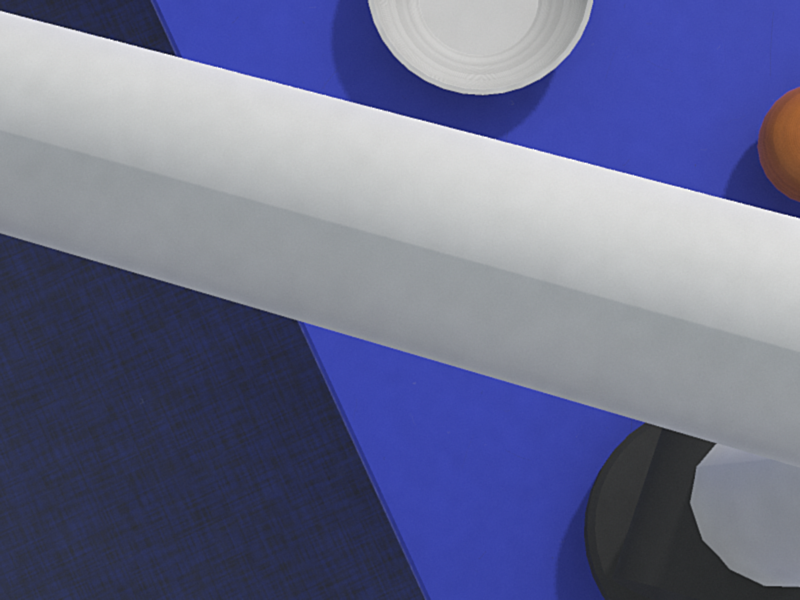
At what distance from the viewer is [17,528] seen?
8.582 ft

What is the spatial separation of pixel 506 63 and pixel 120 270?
100.5 centimetres

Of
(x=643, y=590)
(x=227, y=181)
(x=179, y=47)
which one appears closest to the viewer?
(x=227, y=181)

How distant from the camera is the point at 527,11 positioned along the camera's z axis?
5.613 feet

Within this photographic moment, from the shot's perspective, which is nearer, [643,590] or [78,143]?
[78,143]

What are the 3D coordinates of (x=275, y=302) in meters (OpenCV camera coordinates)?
(-0.044, 0.001, 1.051)

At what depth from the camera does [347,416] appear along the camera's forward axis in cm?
168.0

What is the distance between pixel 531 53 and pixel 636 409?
0.721 meters

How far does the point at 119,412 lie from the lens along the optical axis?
2632mm

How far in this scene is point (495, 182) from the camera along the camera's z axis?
100.8cm

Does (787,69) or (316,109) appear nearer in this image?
(316,109)

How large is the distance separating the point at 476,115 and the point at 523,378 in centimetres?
70.1

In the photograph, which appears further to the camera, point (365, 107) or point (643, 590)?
point (643, 590)

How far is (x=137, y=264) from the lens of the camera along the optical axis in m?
1.075

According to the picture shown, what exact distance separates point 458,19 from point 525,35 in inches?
1.55

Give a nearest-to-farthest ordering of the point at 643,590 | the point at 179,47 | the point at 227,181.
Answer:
the point at 227,181
the point at 643,590
the point at 179,47

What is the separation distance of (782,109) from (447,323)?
68.3 centimetres

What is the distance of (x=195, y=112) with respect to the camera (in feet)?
3.445

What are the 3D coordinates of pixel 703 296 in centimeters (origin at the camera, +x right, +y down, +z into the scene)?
(9.9, -0.1, 97.0)

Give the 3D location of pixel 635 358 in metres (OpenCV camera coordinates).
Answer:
(0.077, 0.019, 0.980)

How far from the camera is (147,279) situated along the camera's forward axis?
104.30 inches

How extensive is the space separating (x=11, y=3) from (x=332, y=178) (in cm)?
170.9

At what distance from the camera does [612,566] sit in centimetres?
163.4
